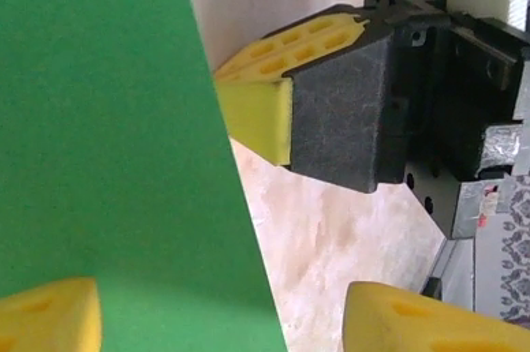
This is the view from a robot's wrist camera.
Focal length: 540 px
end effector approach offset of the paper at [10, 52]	1.3 centimeters
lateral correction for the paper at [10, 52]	Left
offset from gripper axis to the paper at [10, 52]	Left: 3.4 centimeters; up: 4.2 centimeters
